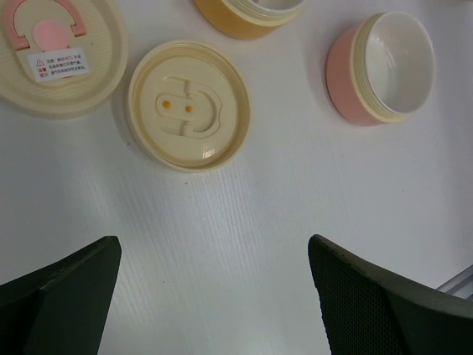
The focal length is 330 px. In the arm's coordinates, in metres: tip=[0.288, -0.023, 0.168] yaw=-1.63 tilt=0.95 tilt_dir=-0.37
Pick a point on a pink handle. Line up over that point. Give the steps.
Pink handle: pixel (18, 42)
Spot straight below the gripper: (145, 225)
Offset right in the picture ≈ -0.097 m
Offset up in the picture ≈ 0.135 m
Picture right, in the arm's axes = (cos(yaw), sin(yaw)) = (cos(-1.63), sin(-1.63)) = (-0.059, -0.998)
Picture up, in the arm's axes = (-sin(yaw), cos(yaw)) = (0.998, -0.059)
Move = offset right · picture right + offset up · picture up = -0.097 · (-0.059, -0.998) + 0.135 · (0.998, -0.059) = (0.140, 0.089) m
Goal = tip + move = (0.288, -0.023) + (0.140, 0.089) = (0.428, 0.066) m
Distance to move = √(0.140² + 0.089²) = 0.166 m
Lined up already (within 0.02 m)? 0.166 ≥ 0.02, so no
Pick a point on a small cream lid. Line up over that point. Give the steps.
Small cream lid: pixel (189, 96)
Spot straight below the gripper: (145, 225)
Offset right in the picture ≈ 0.037 m
Offset up in the picture ≈ 0.116 m
Picture right, in the arm's axes = (cos(yaw), sin(yaw)) = (cos(-1.63), sin(-1.63)) = (-0.059, -0.998)
Picture up, in the arm's axes = (-sin(yaw), cos(yaw)) = (0.998, -0.059)
Move = offset right · picture right + offset up · picture up = 0.037 · (-0.059, -0.998) + 0.116 · (0.998, -0.059) = (0.114, -0.044) m
Goal = tip + move = (0.288, -0.023) + (0.114, -0.044) = (0.402, -0.067) m
Distance to move = √(0.114² + (-0.044)²) = 0.122 m
Lined up already (within 0.02 m)? 0.122 ≥ 0.02, so no
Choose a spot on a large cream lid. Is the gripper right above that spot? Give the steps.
Large cream lid: pixel (2, 33)
Spot straight below the gripper: (145, 225)
Offset right in the picture ≈ -0.108 m
Offset up in the picture ≈ 0.141 m
Picture right, in the arm's axes = (cos(yaw), sin(yaw)) = (cos(-1.63), sin(-1.63)) = (-0.059, -0.998)
Picture up, in the arm's axes = (-sin(yaw), cos(yaw)) = (0.998, -0.059)
Move = offset right · picture right + offset up · picture up = -0.108 · (-0.059, -0.998) + 0.141 · (0.998, -0.059) = (0.147, 0.099) m
Goal = tip + move = (0.288, -0.023) + (0.147, 0.099) = (0.435, 0.076) m
Distance to move = √(0.147² + 0.099²) = 0.177 m
Lined up (within 0.02 m)? 0.177 ≥ 0.02, so no
